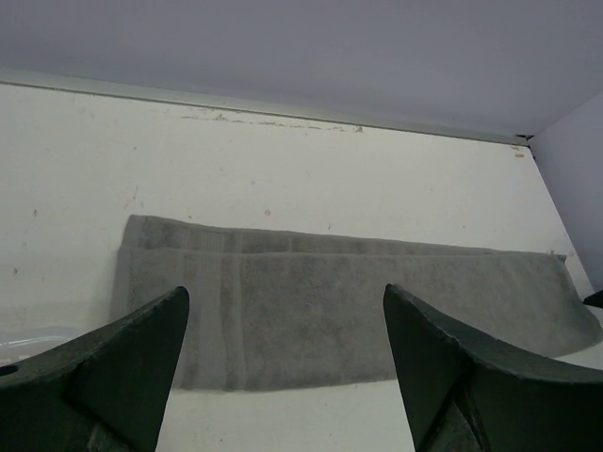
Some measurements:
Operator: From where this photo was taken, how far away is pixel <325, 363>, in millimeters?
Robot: 429
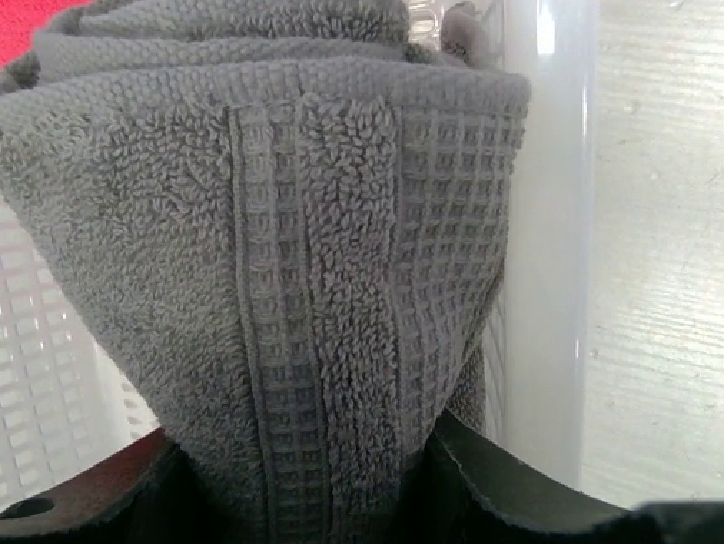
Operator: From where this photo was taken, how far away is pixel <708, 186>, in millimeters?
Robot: 173
